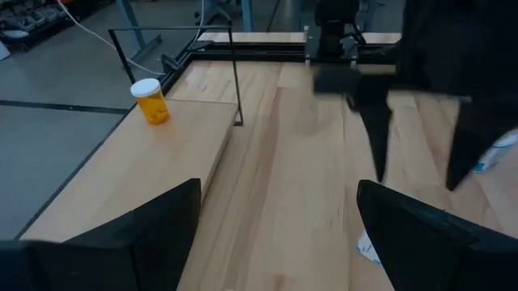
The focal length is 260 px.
[INFO] the white cap at [146, 87] depth value: 0.40 meters
[INFO] L/R of the white cap at [146, 87] w.r.t. gripper: left
